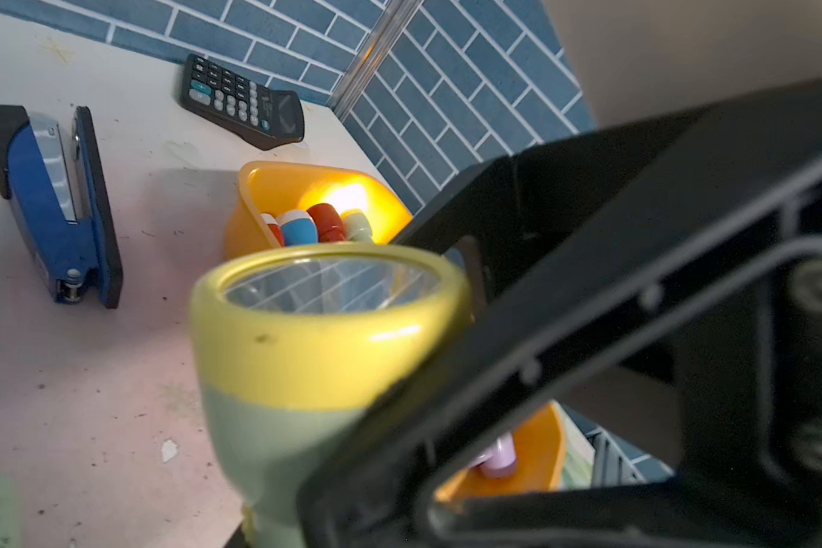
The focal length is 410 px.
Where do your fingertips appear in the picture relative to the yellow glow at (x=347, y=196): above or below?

below

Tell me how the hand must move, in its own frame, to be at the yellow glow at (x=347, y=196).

1.9 cm to the left, then 3.6 cm down, then 39.2 cm forward

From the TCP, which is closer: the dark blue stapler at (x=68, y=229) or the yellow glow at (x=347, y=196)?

the dark blue stapler

